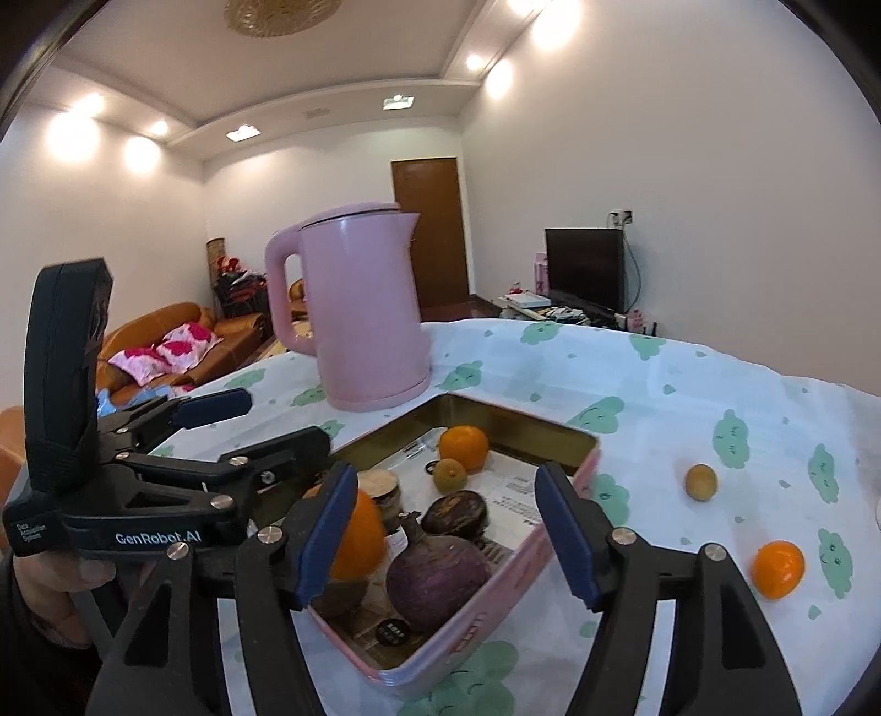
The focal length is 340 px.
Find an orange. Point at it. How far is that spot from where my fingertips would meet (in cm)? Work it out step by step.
Where the fingertips would meet: at (448, 473), depth ≈ 12.9 cm
Orange: at (463, 443), depth ≈ 25.5 cm
Ahead = object depth − fingertip depth = 25.5 − 12.9 = 12.6 cm
Right of the fingertips ≈ 1.3 cm
Down from the fingertips ≈ 1.2 cm
Straight-line distance = √(ahead² + right² + down²) = √(12.6² + 1.3² + 1.2²) = 12.7 cm
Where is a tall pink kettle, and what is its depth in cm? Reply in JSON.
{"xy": [368, 341], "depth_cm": 35.6}
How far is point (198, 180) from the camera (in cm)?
297.8
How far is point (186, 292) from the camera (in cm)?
293.4
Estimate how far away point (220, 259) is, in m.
3.304
